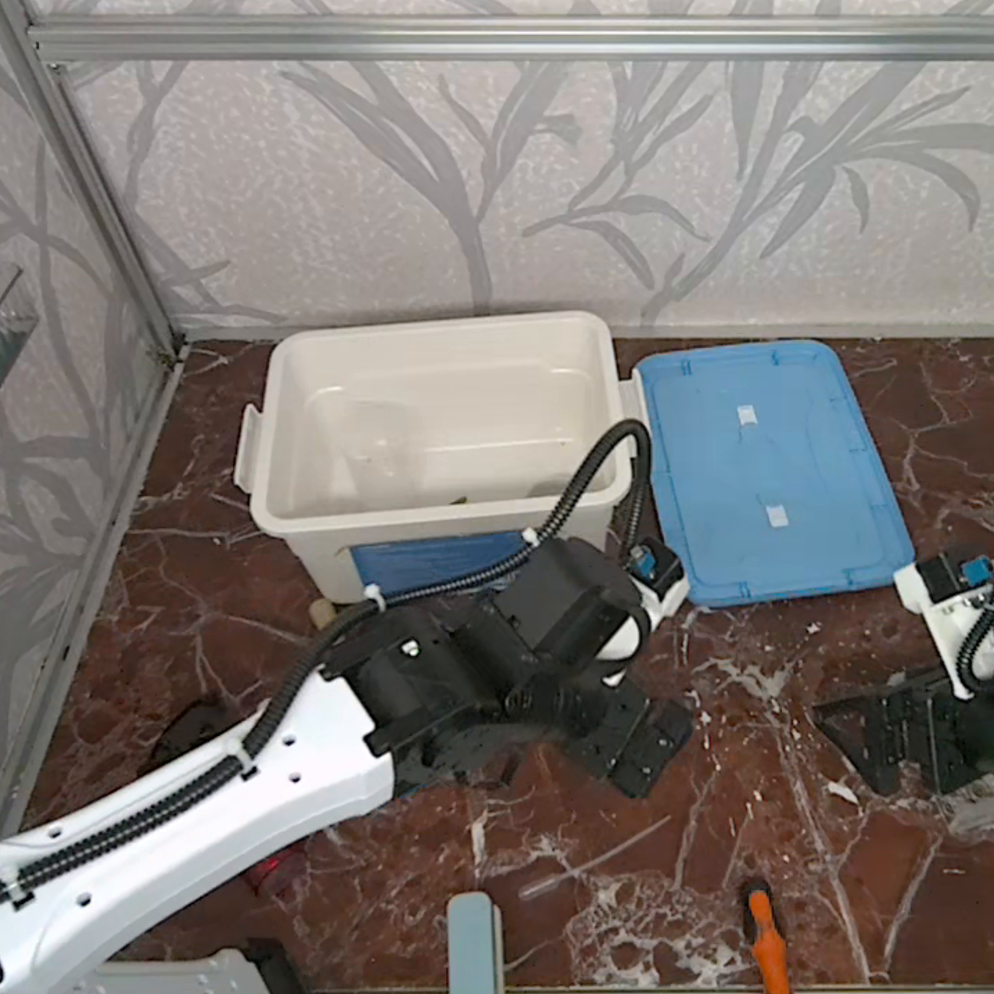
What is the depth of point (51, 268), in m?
1.04
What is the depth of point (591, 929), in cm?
81.5
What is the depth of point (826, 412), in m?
1.15
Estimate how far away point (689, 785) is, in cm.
89.2
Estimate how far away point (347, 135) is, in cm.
107.3
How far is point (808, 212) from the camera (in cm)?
116.4
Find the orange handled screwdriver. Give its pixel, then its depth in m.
(764, 915), 0.793 m
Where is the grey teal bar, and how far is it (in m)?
(477, 923), 0.761 m
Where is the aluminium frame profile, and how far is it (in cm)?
(65, 39), 95.7 cm
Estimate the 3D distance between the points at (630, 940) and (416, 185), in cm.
77.4
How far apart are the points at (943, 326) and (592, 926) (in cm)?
82.5
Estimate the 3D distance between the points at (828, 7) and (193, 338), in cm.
82.3
